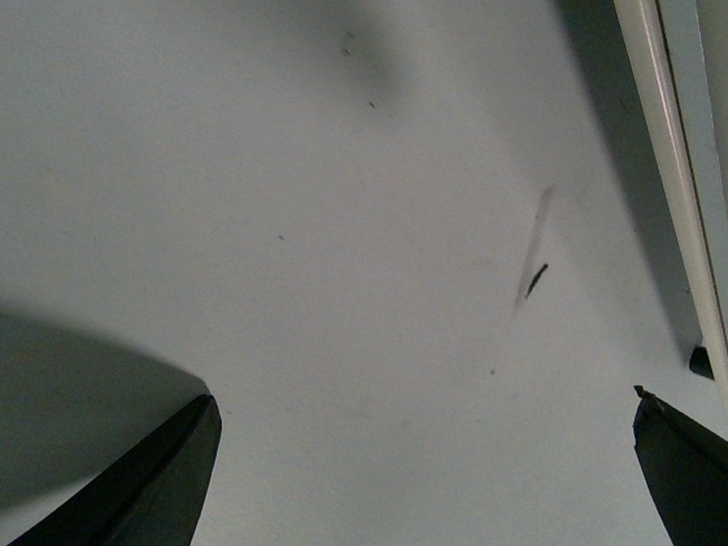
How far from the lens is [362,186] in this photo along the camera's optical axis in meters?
0.113

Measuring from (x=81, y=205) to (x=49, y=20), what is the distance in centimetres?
2.6

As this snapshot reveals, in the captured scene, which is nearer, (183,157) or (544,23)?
(183,157)

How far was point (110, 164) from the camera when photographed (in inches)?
3.19

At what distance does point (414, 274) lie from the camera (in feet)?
0.428

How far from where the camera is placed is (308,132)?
0.102m

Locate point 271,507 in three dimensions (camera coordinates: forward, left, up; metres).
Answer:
(0.118, 0.021, -0.054)

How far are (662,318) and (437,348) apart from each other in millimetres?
166

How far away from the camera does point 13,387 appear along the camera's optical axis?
0.079m

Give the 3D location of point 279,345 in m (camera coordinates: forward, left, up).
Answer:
(0.109, 0.018, -0.015)

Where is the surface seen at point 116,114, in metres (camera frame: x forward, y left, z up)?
(0.080, 0.038, 0.024)

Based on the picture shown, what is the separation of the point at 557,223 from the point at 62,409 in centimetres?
14.6

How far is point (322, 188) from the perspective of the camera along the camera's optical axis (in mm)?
107

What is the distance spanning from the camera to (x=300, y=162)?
0.335 ft

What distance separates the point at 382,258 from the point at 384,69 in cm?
4.1

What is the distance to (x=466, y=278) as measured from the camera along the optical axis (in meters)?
0.145

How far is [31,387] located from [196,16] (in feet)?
0.211

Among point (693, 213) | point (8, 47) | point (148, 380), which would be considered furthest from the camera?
point (693, 213)

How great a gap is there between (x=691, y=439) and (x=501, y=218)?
8.0 centimetres

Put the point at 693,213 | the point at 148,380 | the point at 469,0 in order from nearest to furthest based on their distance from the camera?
the point at 148,380, the point at 469,0, the point at 693,213

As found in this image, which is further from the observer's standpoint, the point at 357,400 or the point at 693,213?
the point at 693,213

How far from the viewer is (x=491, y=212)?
0.145 m

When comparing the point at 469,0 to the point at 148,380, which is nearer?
the point at 148,380
